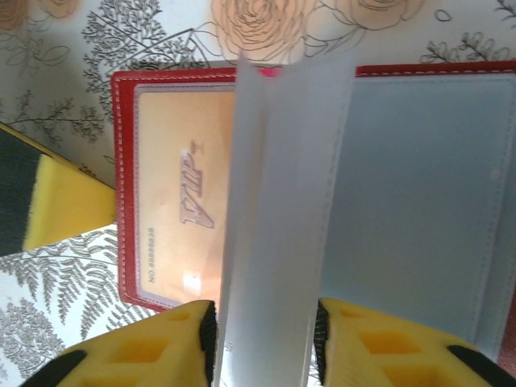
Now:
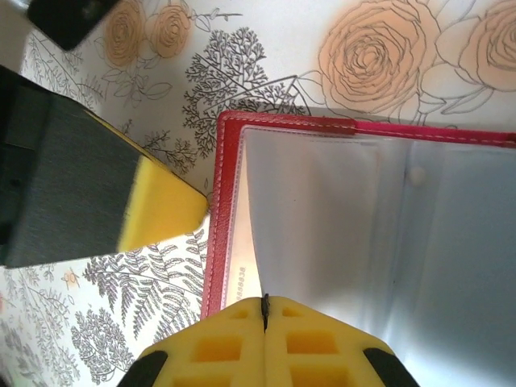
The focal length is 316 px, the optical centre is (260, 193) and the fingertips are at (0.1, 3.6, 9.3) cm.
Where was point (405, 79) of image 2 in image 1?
[291, 24]
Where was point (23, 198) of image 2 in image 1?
out of view
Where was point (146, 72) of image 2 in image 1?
[39, 36]
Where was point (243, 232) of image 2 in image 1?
[147, 193]
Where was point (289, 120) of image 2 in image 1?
[179, 74]
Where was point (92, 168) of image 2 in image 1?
out of view
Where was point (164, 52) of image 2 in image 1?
[56, 12]
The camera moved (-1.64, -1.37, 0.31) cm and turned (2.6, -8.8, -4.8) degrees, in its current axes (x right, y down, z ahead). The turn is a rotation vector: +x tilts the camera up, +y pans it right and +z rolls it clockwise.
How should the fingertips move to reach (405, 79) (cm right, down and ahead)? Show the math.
Same point in image 1: (291, 24)
Lens distortion: small
Corrected for the turn = (291, 24) rotated by (-2.6, 8.8, 4.8) degrees = (354, 42)
Shift in x = 354 − 405 = -51 px
Pixels from centre = 354 − 260 = 94 px
Depth = (focal length × move right − pixels from centre × move ahead) / shift = (316 × (-1.64) − 94 × 0.31) / (-51) = (-518.24 − 29.14) / (-51) = -547.38 / (-51) = 10.7 cm
Right of the camera = (x − centre x) × depth / focal length = (405 − 260) × 10.7 / 316 = 4.9 cm
Down from the camera = (y − centre y) × depth / focal length = (79 − 193) × 10.7 / 316 = -3.9 cm
From the fingertips = (right, down, depth) − fingertips = (4.9, -3.9, 10.7) − (0.1, 3.6, 9.3) = (4.8, -7.5, 1.4) cm
Between the fingers? no
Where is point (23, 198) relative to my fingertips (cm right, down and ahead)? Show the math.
Same point in image 1: out of view, so can't triangulate
Estimated depth ≈ 10.2 cm
Right of the camera ≈ -7.8 cm
Down from the camera ≈ 0.2 cm
From the fingertips = (right, down, depth) − fingertips = (-7.8, 0.2, 10.2) − (0.1, 3.6, 9.3) = (-7.9, -3.4, 0.9) cm
Between the fingers? no
